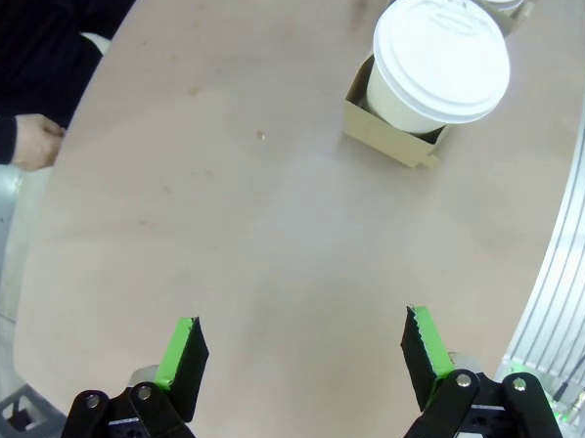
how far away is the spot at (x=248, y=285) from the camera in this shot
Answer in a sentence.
The depth of the spot at (x=248, y=285) is 36.6 centimeters.
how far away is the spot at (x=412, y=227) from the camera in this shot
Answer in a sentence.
The depth of the spot at (x=412, y=227) is 35.0 centimeters.
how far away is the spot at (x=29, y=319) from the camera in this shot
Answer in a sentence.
The depth of the spot at (x=29, y=319) is 39.9 centimeters.
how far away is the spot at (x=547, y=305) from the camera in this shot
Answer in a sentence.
The depth of the spot at (x=547, y=305) is 45.3 centimeters.
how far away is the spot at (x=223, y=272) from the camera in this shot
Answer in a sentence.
The depth of the spot at (x=223, y=272) is 36.9 centimeters.
